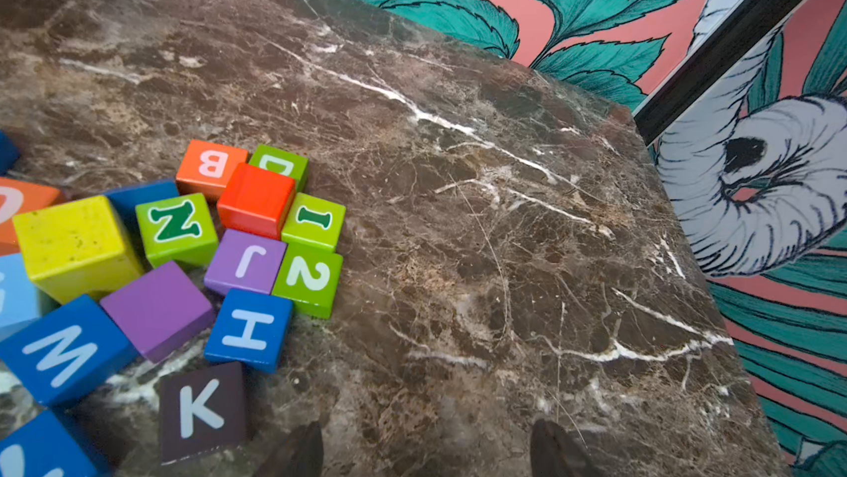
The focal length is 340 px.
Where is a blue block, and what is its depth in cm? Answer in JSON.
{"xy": [248, 333], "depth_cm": 15.0}
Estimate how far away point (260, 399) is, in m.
0.153
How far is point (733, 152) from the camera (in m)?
0.367
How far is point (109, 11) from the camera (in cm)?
23.7
